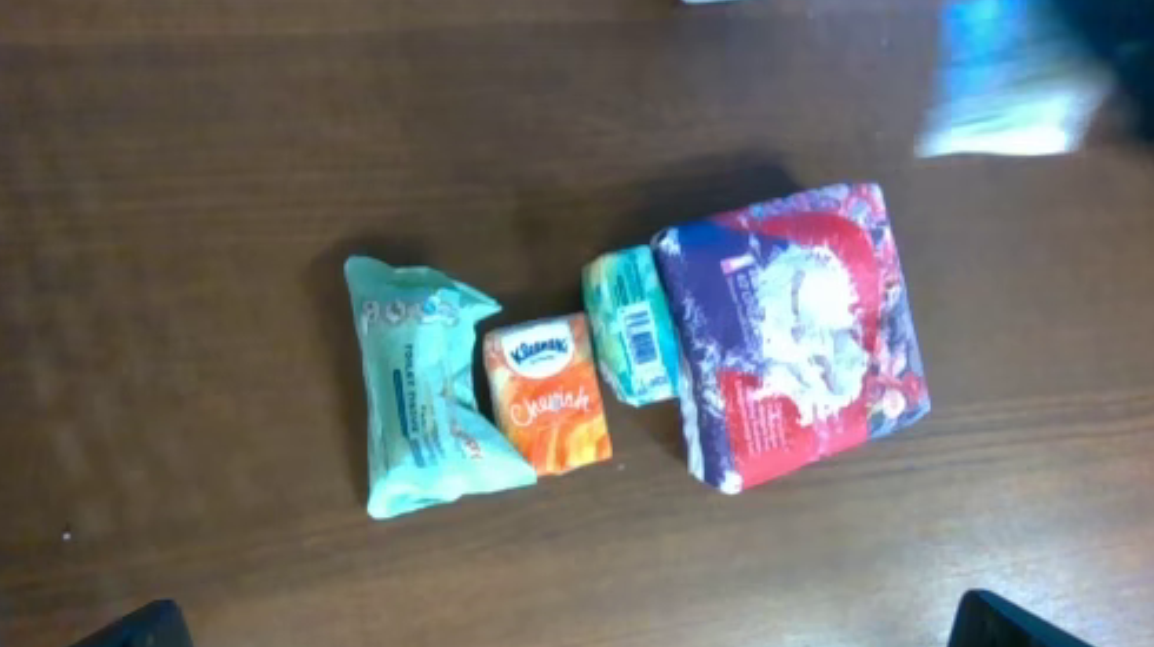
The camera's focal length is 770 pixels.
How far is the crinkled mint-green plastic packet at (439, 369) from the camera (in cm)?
37.0
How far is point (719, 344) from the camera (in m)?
0.365
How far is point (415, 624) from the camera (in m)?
0.397
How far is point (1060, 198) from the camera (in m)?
0.471
